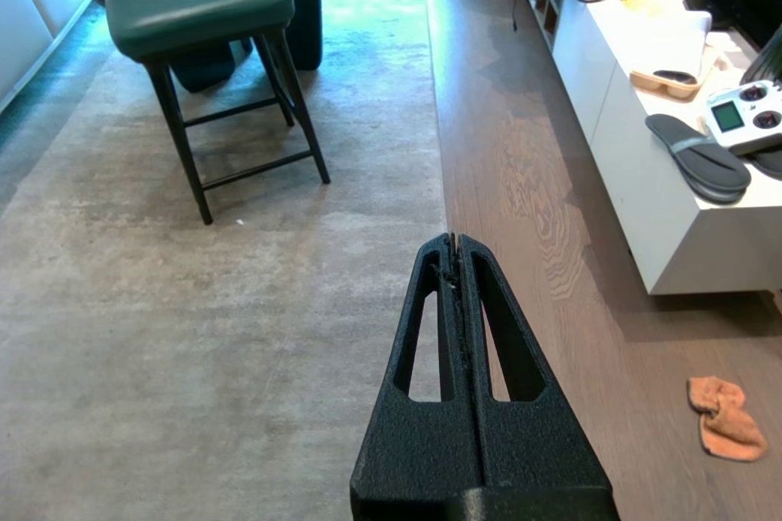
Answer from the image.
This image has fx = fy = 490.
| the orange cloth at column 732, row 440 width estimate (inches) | 4.1 |
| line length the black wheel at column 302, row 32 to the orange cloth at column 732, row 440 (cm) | 196.2 |
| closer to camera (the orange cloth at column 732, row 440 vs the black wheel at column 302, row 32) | orange cloth |
